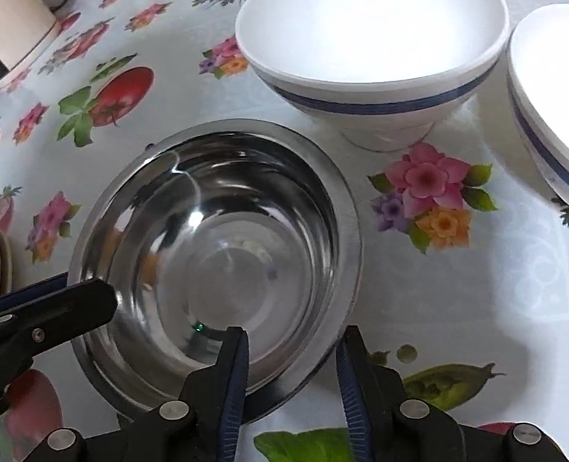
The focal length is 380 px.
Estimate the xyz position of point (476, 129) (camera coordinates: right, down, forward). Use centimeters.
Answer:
(9.6, -5.1, 16.7)

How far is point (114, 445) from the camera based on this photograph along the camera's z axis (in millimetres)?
67

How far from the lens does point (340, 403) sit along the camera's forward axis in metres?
0.133

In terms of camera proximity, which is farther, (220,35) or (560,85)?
(220,35)

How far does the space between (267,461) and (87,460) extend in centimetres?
8.8

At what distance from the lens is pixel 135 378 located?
0.141 meters

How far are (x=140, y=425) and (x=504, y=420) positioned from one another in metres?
0.124

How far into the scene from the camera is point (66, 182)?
0.811 ft

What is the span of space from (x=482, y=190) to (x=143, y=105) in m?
0.233

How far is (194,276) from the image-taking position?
0.172 meters

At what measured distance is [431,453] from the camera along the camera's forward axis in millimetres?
60

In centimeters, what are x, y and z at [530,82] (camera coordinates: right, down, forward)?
(8.5, -5.2, 10.3)

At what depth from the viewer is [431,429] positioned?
67 mm

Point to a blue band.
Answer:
(391, 99)

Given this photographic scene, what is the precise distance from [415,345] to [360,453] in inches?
2.68

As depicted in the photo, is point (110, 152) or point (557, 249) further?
point (110, 152)

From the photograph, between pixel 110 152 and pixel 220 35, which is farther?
pixel 220 35

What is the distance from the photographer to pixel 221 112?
224 millimetres
